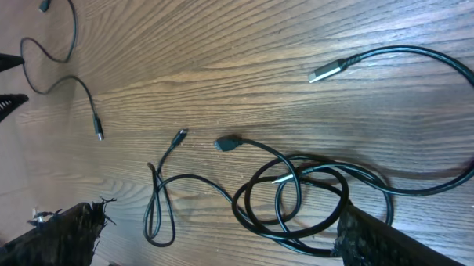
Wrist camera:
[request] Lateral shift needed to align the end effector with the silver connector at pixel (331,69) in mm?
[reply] Right by 93 millimetres.
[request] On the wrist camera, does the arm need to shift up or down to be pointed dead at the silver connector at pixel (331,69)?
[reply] Up.
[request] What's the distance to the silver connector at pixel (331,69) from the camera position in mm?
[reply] 216 millimetres.
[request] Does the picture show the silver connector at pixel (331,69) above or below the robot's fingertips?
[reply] Above.
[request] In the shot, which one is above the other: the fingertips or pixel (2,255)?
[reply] The fingertips.
